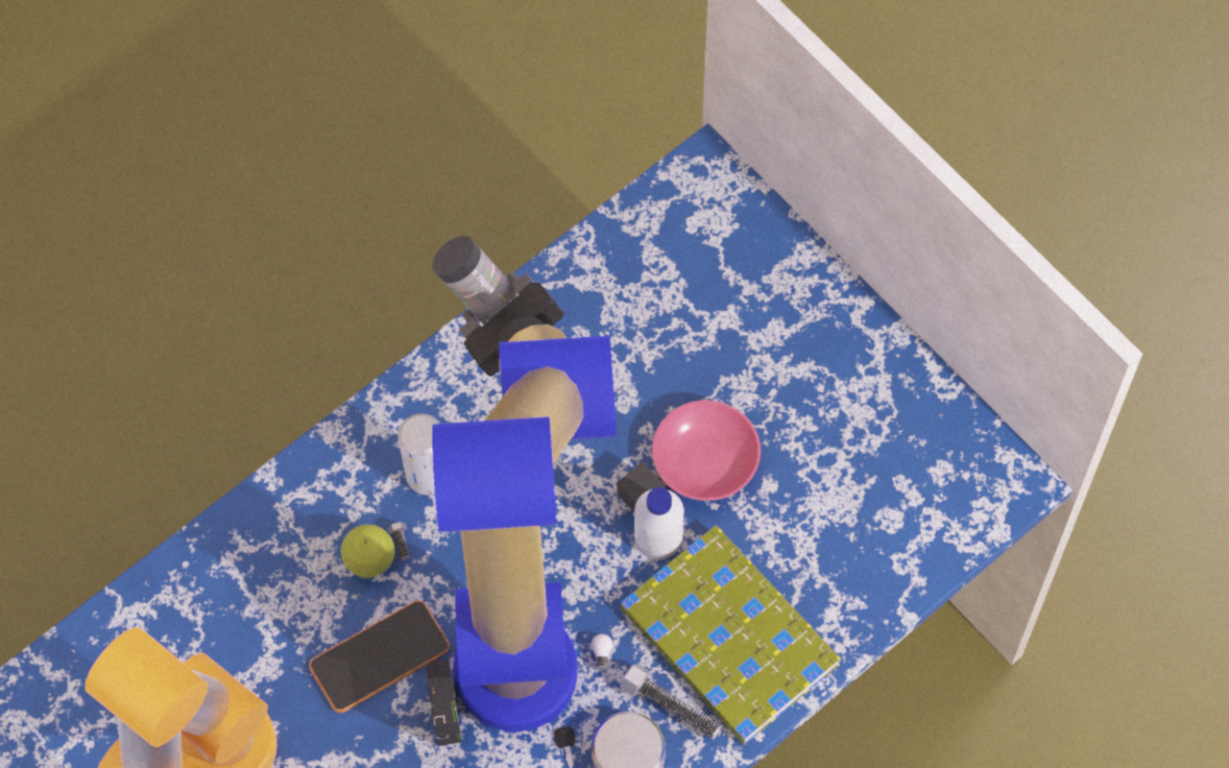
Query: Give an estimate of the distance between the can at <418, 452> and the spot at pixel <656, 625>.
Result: 1.1 feet
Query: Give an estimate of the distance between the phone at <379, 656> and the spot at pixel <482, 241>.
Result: 3.6 feet
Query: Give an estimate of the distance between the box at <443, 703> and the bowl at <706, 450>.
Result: 1.5 feet
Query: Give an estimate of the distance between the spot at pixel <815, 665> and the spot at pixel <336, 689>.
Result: 1.8 feet
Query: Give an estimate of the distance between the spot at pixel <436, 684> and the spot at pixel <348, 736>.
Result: 0.5 feet
